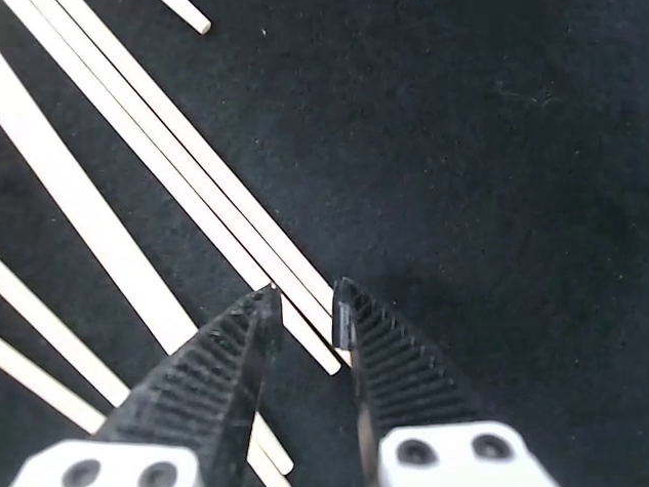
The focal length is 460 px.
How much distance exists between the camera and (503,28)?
0.490ft

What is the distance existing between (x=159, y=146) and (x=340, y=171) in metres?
0.057

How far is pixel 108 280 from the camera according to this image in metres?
0.143

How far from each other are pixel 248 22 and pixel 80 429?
0.136 m

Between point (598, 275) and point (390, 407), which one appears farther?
point (598, 275)

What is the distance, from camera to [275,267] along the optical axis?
14.5 cm

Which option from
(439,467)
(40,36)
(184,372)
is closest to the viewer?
(439,467)

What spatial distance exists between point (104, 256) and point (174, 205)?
26 mm

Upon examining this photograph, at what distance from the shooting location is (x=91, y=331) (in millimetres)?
143

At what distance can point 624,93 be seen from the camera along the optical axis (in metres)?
0.153

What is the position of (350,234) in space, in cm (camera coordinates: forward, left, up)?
(14.8, -0.8, 0.3)

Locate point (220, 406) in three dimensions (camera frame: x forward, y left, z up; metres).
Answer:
(0.088, 0.020, -0.031)

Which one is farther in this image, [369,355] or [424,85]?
[424,85]

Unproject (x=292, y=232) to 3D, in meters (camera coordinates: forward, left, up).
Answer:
(0.147, 0.010, 0.004)

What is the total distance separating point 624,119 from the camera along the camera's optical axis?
0.502 ft

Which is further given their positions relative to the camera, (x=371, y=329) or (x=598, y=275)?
(x=598, y=275)

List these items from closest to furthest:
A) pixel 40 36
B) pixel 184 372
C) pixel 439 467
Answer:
1. pixel 439 467
2. pixel 184 372
3. pixel 40 36

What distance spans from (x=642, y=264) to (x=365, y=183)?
0.314 ft

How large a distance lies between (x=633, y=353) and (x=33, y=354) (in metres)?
0.192

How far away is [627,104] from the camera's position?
153 mm

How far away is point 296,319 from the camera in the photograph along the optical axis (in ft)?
0.479

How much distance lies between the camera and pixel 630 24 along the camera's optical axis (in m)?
0.152

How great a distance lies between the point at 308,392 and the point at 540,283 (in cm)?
8.3
